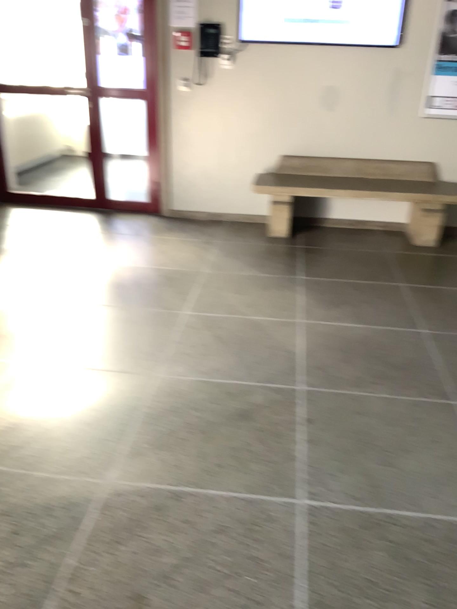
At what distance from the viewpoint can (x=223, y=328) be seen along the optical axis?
288 cm

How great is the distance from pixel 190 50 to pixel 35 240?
202 centimetres

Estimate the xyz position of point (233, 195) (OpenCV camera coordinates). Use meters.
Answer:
(0.03, -0.99, 4.71)

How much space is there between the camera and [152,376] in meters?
2.44

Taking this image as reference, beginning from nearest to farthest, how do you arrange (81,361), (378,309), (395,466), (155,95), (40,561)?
(40,561)
(395,466)
(81,361)
(378,309)
(155,95)

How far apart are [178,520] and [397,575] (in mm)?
688

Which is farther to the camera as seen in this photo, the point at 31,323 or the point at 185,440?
the point at 31,323

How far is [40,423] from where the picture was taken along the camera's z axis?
2092 millimetres

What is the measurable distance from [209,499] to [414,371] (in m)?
1.29

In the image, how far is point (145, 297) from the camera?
10.5 feet

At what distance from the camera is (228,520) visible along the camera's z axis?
1670 millimetres

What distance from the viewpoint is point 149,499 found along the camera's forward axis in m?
1.75

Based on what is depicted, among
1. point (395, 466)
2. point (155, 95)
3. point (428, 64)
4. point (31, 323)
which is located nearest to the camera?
point (395, 466)

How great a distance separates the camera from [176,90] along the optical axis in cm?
441

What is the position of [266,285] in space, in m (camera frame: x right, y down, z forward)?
(0.25, -0.12, 3.43)

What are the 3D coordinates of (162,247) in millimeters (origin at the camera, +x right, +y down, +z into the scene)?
(-539, -441, 4074)

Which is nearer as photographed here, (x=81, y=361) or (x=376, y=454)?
(x=376, y=454)

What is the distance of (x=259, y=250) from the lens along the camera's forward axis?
409cm

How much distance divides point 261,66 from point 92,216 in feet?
6.55

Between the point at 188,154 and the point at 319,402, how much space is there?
3.07m

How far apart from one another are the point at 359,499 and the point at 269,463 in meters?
0.34

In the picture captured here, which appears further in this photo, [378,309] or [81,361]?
[378,309]

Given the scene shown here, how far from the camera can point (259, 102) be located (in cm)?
437
